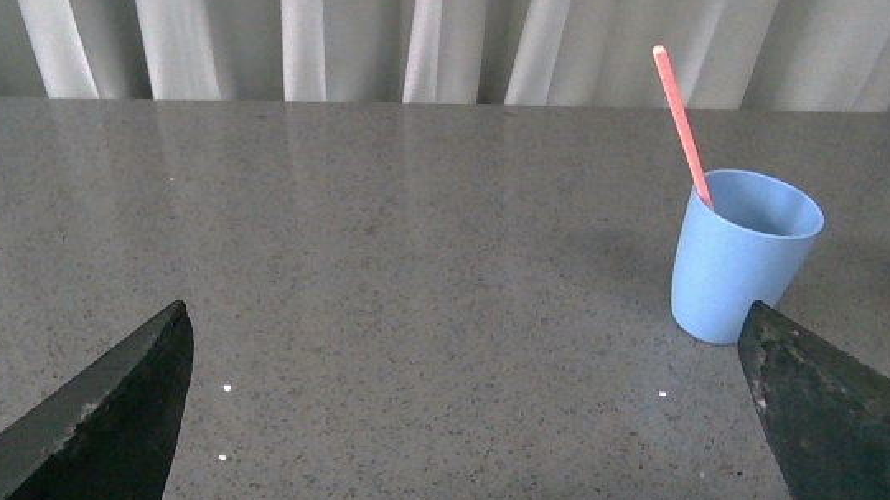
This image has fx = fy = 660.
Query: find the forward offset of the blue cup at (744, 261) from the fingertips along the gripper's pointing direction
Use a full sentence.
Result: Only counting the approach direction, the blue cup at (744, 261) is forward of the fingertip plane by 24.1 cm.
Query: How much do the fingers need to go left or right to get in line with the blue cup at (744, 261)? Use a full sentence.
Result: The lateral shift required before the jaws line up with the blue cup at (744, 261) is 20.0 cm to the right.
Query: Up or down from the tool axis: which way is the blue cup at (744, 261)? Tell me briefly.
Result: It's down.
